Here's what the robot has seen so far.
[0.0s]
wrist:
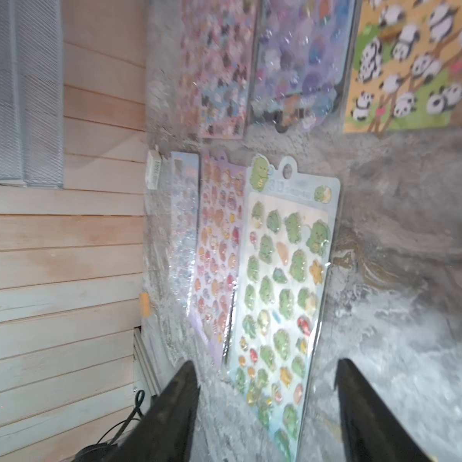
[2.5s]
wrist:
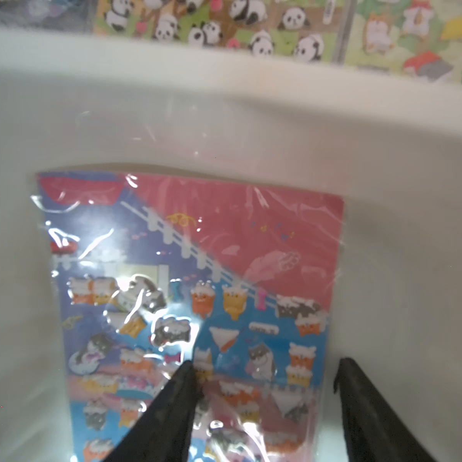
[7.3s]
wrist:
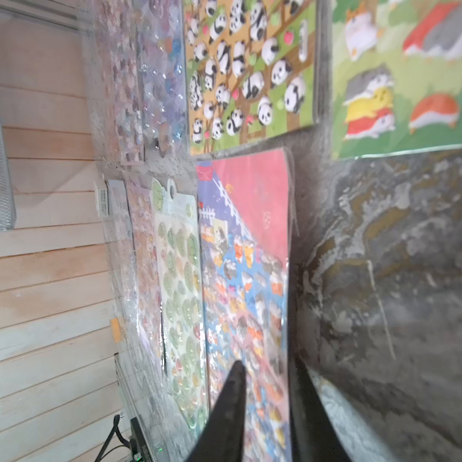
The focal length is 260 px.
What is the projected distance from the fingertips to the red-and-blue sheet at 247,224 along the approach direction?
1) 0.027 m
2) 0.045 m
2) 0.045 m

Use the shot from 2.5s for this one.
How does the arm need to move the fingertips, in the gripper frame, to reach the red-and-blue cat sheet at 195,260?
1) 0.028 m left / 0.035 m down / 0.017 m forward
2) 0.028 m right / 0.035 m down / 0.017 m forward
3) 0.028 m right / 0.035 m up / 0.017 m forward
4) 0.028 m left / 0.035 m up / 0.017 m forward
4) 0.028 m left / 0.035 m up / 0.017 m forward

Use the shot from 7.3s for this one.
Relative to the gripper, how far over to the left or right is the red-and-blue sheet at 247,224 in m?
0.011 m left

